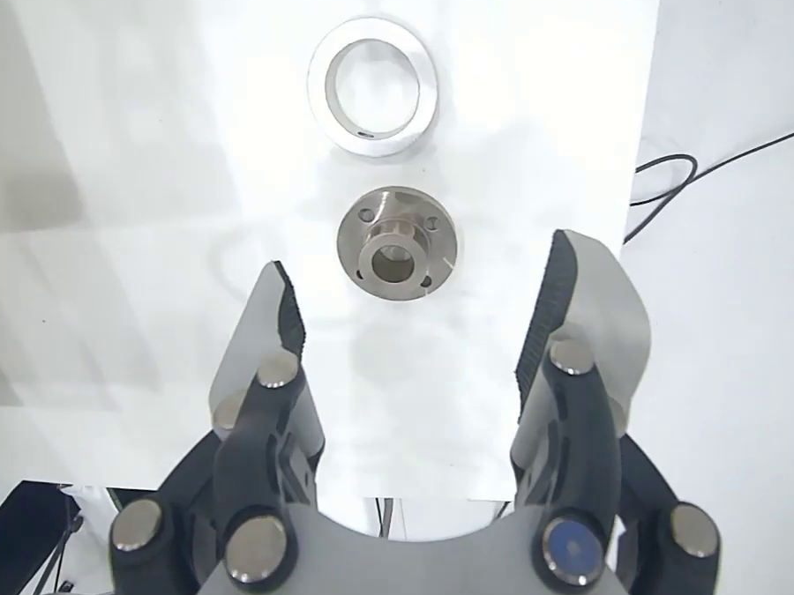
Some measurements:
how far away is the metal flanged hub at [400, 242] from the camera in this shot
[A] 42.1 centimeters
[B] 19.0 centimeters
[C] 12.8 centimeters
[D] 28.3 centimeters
B
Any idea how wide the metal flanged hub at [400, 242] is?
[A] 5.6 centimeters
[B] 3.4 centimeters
A
